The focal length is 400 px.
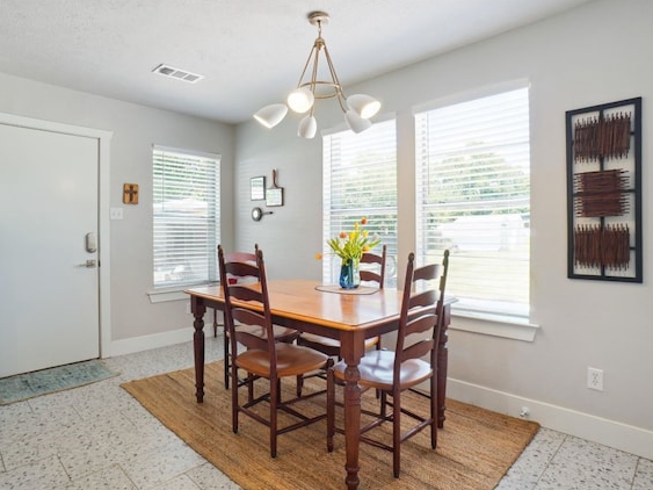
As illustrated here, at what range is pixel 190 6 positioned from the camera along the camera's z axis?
2270 millimetres

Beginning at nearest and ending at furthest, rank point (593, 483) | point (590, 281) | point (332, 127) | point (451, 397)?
point (593, 483) → point (590, 281) → point (451, 397) → point (332, 127)

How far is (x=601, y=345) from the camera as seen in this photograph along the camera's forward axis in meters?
2.31

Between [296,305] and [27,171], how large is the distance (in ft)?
9.06

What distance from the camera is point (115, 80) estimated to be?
11.0 ft

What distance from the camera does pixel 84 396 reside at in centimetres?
287

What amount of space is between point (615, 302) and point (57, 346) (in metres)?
4.19

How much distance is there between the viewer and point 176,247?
4368 millimetres

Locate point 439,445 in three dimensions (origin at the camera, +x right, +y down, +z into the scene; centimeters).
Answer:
(62, 110, 223)

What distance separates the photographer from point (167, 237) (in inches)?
168

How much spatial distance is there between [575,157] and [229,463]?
255 centimetres

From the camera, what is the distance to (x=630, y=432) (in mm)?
2211

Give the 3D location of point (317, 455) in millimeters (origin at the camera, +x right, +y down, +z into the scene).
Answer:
(-51, 1113, 2117)

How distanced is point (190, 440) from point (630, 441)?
7.90ft

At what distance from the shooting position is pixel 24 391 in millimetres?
2914

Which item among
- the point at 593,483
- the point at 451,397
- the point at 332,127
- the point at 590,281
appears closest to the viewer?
the point at 593,483

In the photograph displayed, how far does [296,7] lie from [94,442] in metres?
2.74

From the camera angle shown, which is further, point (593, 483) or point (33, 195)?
point (33, 195)

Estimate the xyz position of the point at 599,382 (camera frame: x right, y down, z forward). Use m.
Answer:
(1.54, 0.78, 2.32)

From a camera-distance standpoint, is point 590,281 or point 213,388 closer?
point 590,281

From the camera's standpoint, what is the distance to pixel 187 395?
2884mm

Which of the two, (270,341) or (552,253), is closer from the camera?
(270,341)

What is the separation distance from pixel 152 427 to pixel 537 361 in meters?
2.41
